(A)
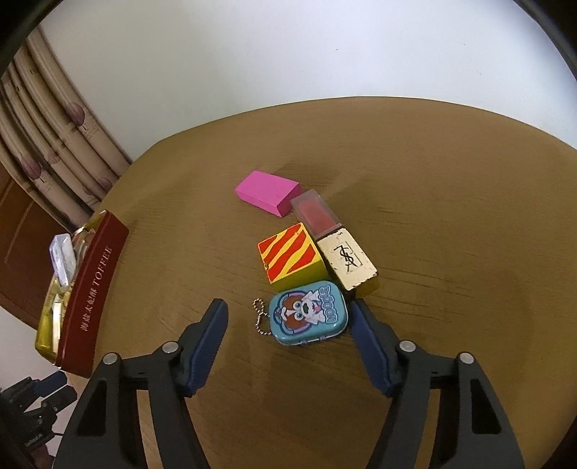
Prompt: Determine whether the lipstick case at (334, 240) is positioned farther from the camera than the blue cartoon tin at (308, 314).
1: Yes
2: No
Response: 1

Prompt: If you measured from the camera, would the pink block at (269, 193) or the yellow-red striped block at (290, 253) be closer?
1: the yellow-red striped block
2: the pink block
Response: 1

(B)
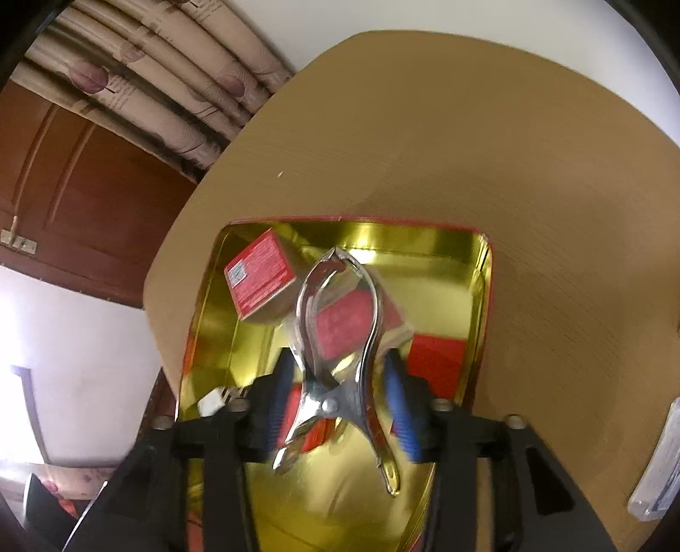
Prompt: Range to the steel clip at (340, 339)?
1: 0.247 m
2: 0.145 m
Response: 2

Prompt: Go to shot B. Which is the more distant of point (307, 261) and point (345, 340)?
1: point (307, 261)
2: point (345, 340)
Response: 1

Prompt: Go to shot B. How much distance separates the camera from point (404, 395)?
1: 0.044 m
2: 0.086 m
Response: 2

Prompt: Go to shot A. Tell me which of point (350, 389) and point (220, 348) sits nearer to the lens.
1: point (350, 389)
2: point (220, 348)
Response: 1

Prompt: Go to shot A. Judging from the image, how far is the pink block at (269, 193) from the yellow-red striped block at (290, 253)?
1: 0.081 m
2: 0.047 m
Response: 1

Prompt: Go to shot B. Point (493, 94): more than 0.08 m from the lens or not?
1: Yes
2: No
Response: 1

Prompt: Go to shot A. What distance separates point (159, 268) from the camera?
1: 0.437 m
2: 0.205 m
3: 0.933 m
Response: 2

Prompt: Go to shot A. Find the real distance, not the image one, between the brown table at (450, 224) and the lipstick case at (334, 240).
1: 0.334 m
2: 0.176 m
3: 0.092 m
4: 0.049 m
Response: 3

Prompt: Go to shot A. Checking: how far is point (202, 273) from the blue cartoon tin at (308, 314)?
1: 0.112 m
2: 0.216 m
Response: 1

